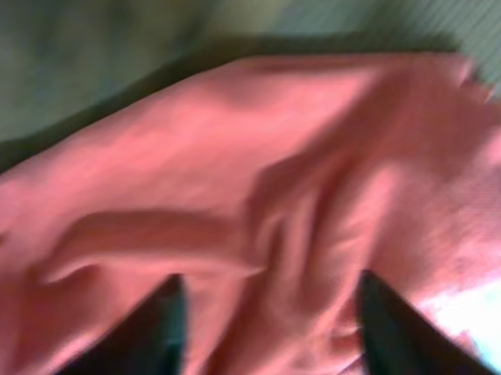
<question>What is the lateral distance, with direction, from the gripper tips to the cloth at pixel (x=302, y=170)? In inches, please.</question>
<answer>right 0.5</answer>
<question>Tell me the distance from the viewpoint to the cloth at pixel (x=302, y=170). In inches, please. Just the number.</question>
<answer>5.6</answer>
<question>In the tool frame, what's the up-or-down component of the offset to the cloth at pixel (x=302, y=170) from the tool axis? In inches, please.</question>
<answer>up 0.4</answer>
